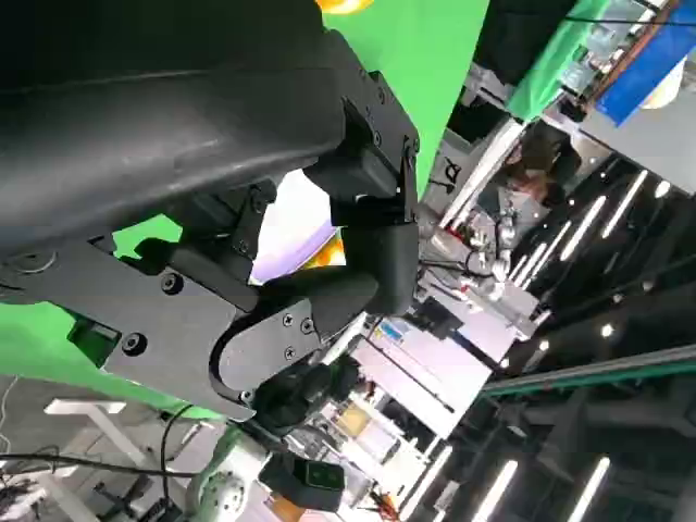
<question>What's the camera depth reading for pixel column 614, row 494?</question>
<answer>308 centimetres or so.</answer>
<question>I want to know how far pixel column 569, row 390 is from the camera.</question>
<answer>438 centimetres, roughly.</answer>
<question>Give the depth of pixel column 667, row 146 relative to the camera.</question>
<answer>That's 118 centimetres.</answer>
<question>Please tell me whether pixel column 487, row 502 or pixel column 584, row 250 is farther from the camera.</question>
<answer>The farther one is pixel column 584, row 250.</answer>
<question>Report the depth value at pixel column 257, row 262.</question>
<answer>It's roughly 39 centimetres from the lens.</answer>
